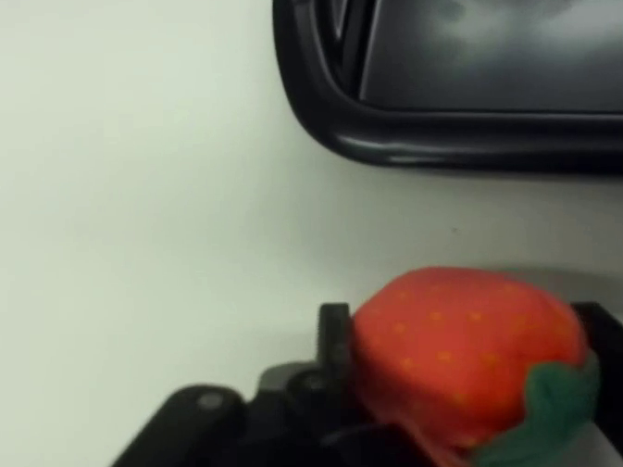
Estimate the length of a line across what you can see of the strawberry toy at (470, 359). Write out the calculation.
Physical size ≈ 4.7 cm
Opposite edges: (392, 281), (559, 448)
Apparent size = √((559 − 392)² + (448 − 281)²) = 236 px
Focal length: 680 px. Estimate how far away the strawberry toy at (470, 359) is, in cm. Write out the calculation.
Depth = focal length × physical size / apparent size = 680 × 4.7 / 236 = 13.5 cm
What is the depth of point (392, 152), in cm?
16.6
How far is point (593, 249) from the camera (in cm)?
17.8
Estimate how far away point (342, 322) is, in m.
0.150
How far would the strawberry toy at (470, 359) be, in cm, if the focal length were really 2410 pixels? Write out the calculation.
Depth = focal length × physical size / apparent size = 2410 × 4.7 / 236 = 48.0 cm
